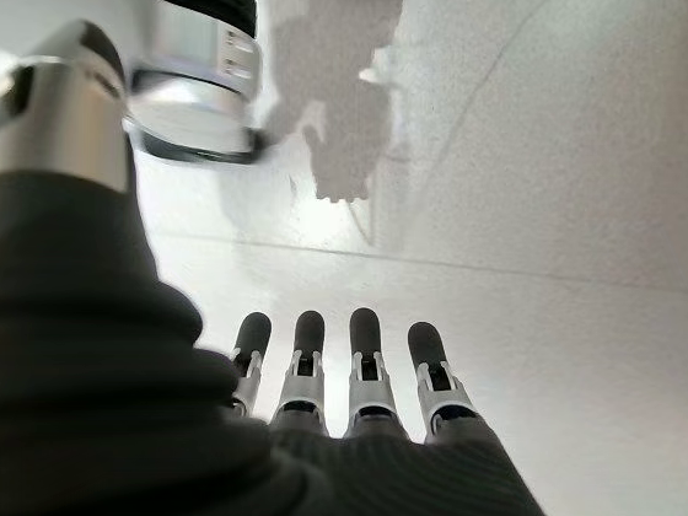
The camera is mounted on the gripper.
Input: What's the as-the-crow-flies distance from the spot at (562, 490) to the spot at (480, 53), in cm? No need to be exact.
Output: approximately 69 centimeters
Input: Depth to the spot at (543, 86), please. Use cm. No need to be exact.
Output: approximately 53 centimeters
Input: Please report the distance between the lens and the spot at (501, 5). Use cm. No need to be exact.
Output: approximately 50 centimeters
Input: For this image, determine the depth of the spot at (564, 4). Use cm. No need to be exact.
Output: approximately 50 centimeters
